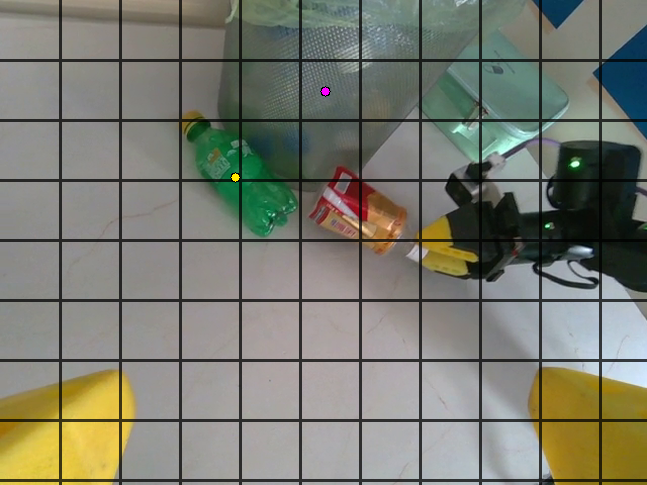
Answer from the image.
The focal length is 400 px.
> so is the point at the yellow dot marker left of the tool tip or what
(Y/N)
Y.
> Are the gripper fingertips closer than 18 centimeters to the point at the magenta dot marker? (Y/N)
N.
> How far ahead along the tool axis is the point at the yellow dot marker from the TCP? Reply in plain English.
About 32.9 centimeters along the axis.
